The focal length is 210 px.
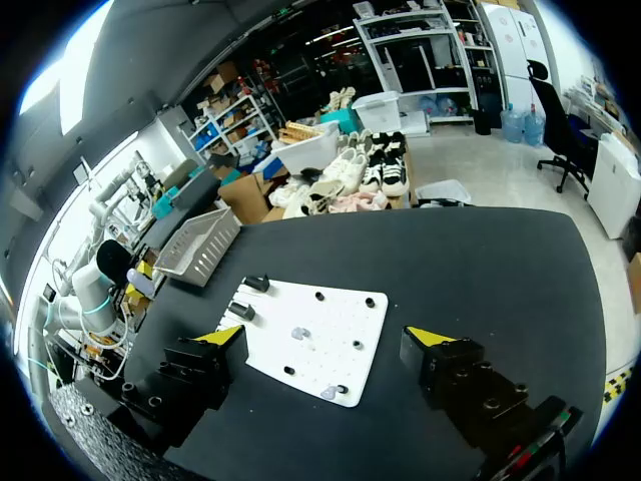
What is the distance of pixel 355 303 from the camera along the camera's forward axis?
0.953 ft

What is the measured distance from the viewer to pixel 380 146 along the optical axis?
102.4cm

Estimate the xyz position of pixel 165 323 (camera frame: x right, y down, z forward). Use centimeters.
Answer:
(-47.1, 21.2, 46.8)

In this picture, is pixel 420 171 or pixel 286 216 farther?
pixel 420 171

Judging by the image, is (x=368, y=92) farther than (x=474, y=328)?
Yes

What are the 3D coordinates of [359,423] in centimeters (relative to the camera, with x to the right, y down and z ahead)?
(4.0, 20.0, 18.4)

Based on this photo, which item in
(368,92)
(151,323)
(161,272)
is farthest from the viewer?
(368,92)

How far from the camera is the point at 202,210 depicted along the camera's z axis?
133.1 centimetres

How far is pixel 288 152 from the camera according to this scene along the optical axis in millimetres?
1195

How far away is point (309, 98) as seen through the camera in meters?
3.148

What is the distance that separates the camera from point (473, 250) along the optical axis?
0.267 metres

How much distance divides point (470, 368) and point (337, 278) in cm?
28.9

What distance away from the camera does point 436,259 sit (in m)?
0.288

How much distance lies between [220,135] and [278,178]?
101.06 inches

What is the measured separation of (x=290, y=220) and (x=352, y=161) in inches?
24.29

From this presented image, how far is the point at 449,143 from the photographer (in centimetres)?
189.3

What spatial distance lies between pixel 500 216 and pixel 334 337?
347mm

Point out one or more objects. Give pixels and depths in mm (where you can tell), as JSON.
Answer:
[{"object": "board", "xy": [346, 312], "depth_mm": 286}, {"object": "basket", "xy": [196, 244]}]
